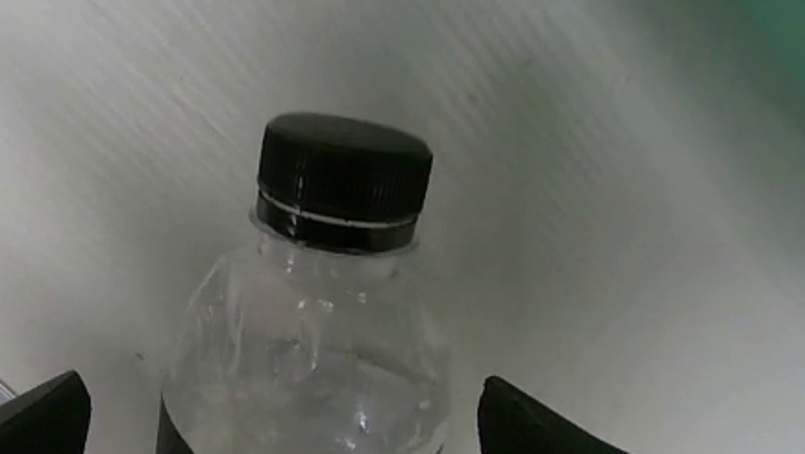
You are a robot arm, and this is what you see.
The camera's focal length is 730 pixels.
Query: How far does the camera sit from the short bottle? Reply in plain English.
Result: Approximately 13.9 cm.
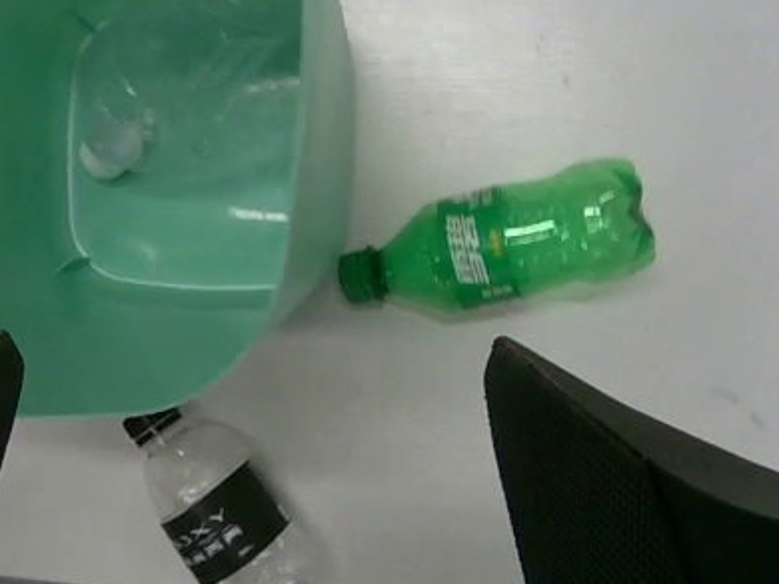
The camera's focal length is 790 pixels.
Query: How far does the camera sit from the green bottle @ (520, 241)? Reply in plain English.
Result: Approximately 37.9 cm.
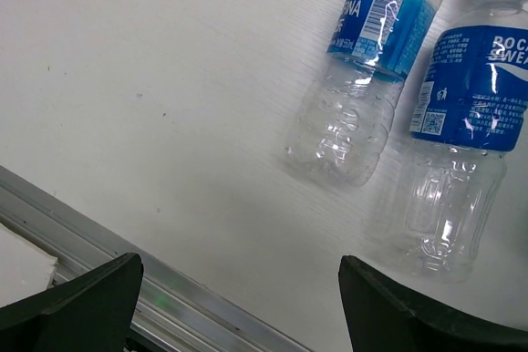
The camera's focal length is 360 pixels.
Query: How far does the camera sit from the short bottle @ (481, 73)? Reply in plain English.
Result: Approximately 20.9 cm.
